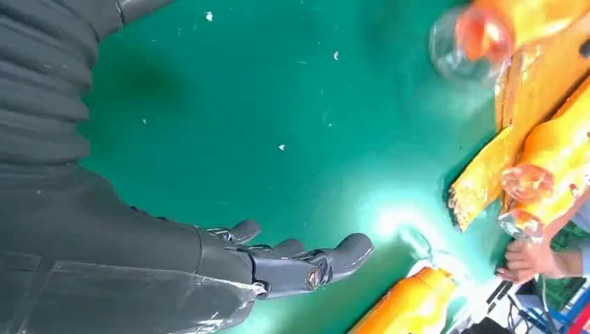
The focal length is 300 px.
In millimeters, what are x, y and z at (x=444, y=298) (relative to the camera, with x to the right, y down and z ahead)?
(193, 168, 388)

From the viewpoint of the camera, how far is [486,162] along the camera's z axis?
41.6 cm

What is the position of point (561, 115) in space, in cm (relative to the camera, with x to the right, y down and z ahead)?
(39.7, -7.9, 44.4)

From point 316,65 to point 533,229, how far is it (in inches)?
19.34

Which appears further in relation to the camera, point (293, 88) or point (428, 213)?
point (428, 213)

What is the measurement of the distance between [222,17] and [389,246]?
0.330 m

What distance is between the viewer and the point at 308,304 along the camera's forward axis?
0.342m

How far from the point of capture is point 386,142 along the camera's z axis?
0.975ft

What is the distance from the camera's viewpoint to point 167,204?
7.89 inches

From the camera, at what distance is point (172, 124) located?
18.1cm

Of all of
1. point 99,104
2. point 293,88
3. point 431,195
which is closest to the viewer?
point 99,104

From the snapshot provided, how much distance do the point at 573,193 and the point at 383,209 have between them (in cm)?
38.0

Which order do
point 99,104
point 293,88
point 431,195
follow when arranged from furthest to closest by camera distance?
point 431,195, point 293,88, point 99,104

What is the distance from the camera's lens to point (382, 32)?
238 mm

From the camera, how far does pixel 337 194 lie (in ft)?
0.951

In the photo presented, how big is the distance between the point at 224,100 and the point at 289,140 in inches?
2.40

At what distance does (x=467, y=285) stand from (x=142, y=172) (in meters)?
0.692

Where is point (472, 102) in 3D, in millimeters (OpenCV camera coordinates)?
(208, -78, 352)

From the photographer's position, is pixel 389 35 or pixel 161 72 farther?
pixel 389 35

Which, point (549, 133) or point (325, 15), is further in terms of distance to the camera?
point (549, 133)

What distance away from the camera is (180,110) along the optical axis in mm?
180

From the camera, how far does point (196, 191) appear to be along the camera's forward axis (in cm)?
20.7

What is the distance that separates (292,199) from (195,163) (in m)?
0.093
